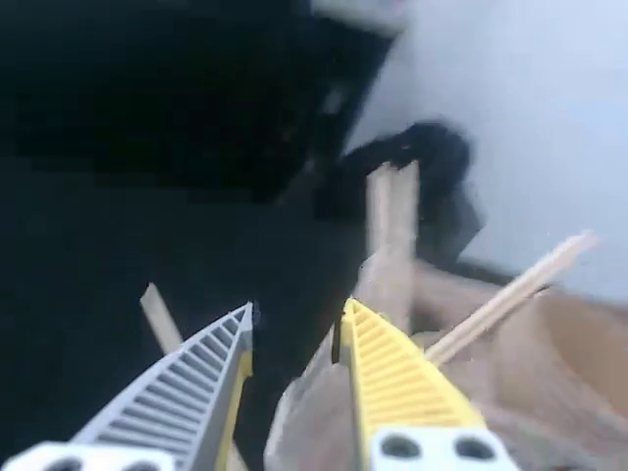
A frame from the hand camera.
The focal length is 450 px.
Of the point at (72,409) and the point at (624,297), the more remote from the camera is the point at (624,297).
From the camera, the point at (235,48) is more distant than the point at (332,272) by 6.7 inches.
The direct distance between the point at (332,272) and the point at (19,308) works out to 9.7 inches.
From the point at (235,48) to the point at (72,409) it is 18.6 inches.
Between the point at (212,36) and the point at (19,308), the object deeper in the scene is the point at (212,36).
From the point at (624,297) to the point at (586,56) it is 18.9 inches.
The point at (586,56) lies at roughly 35.0 inches from the camera.
